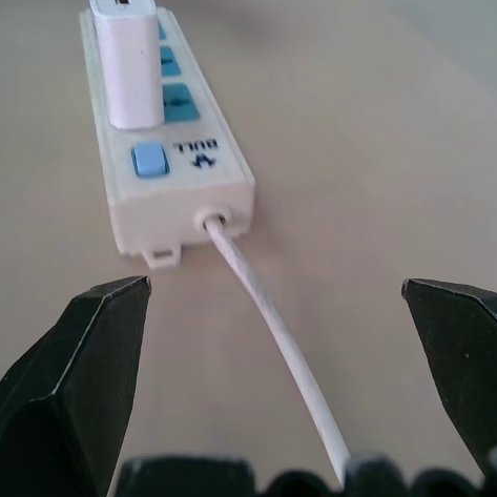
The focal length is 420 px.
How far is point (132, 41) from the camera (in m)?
0.151
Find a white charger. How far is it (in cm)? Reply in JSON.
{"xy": [127, 64], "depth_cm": 15.7}
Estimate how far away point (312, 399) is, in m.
0.122
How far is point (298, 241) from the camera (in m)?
0.208
